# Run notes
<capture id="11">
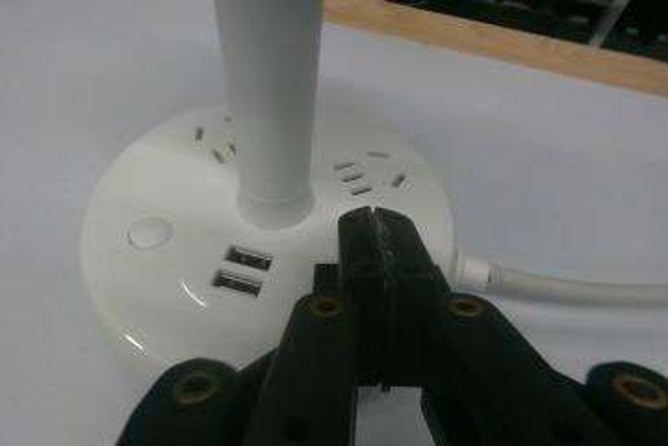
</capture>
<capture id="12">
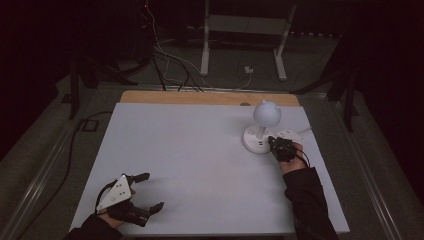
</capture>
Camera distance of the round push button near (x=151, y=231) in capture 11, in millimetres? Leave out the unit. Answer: 118
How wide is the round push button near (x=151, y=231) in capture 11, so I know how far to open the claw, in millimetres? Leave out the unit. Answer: 12
